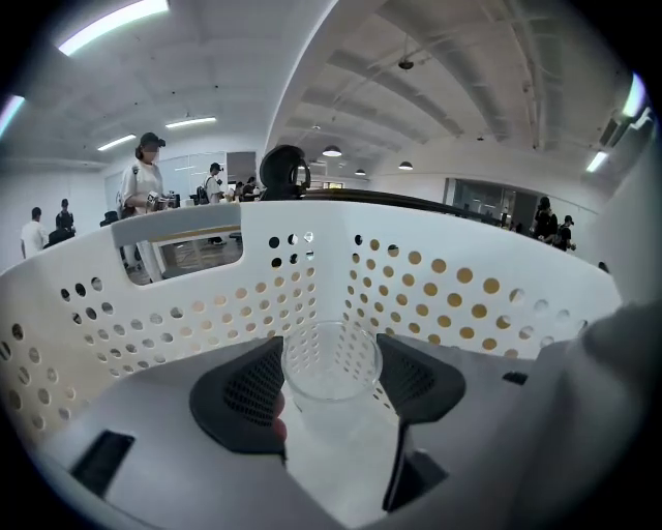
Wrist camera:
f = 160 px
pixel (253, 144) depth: 392cm.
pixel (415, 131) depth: 430cm.
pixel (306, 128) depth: 462cm.
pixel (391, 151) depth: 590cm.
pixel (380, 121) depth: 405cm.
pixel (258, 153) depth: 413cm.
